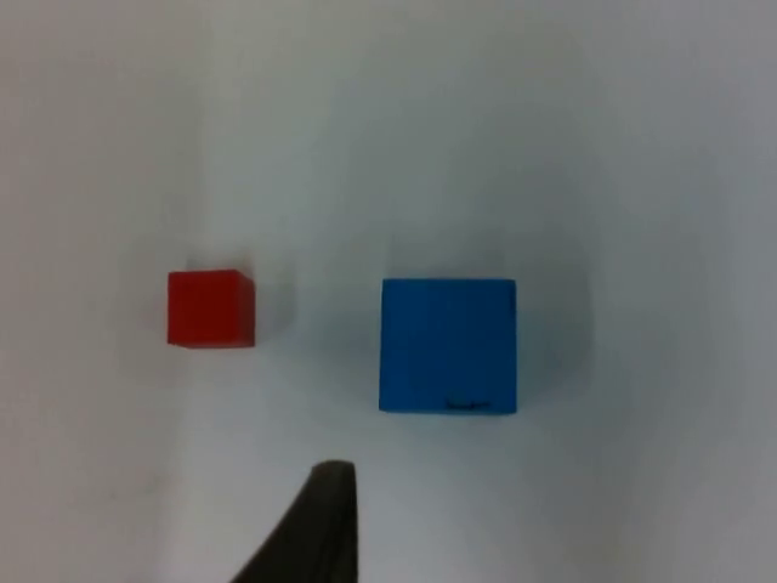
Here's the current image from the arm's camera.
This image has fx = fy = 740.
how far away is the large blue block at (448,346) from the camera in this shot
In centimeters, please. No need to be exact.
27 cm
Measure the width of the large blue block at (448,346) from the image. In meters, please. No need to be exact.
0.05 m
